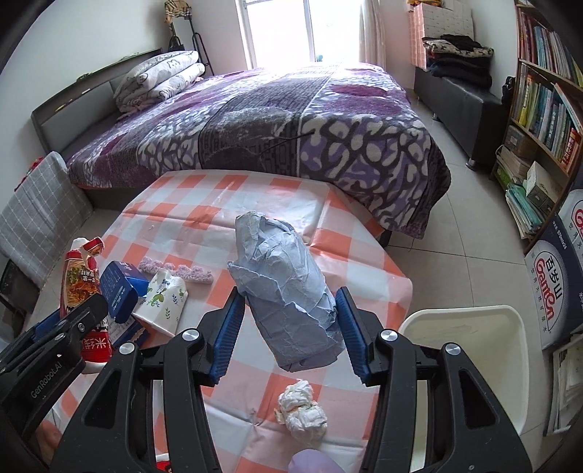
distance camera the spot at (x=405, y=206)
40.3cm

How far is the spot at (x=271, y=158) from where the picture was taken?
46.3cm

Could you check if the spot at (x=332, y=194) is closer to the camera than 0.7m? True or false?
true

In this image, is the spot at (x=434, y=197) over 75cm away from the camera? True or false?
false

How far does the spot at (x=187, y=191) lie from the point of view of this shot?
44.1cm

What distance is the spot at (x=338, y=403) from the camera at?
18.0cm

